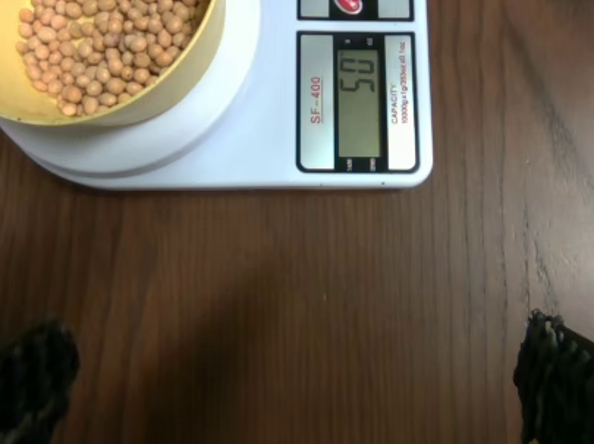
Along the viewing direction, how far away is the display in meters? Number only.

0.219

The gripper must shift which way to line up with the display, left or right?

right

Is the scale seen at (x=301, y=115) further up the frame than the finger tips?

yes

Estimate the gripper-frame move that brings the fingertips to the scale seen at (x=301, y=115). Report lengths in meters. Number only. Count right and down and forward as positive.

0.001, -0.004, 0.136

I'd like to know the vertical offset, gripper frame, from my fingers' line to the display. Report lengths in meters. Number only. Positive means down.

-0.017

